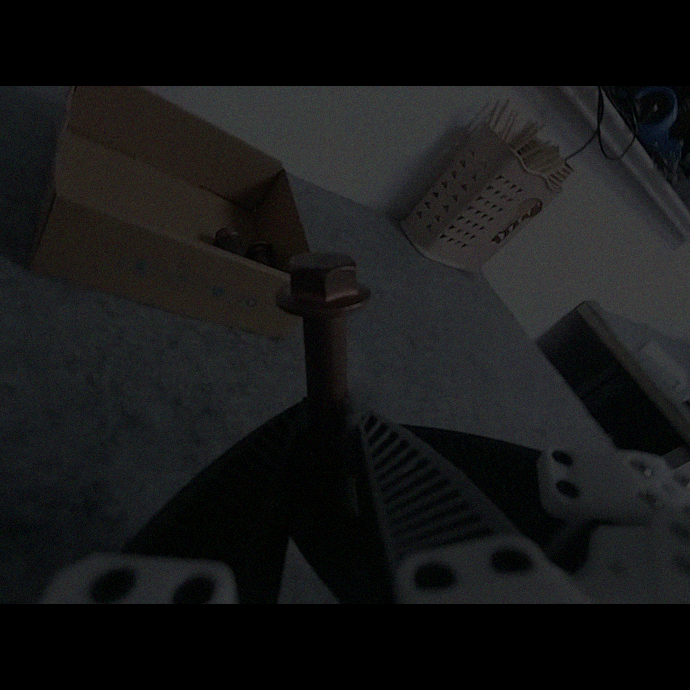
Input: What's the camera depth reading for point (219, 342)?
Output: 291 mm
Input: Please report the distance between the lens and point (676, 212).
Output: 980 mm
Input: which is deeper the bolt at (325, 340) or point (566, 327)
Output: point (566, 327)
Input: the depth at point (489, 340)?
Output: 575 mm
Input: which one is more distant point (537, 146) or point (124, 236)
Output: point (537, 146)
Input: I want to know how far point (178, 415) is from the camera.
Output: 240 mm
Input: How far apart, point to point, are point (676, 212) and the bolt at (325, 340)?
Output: 1126 mm
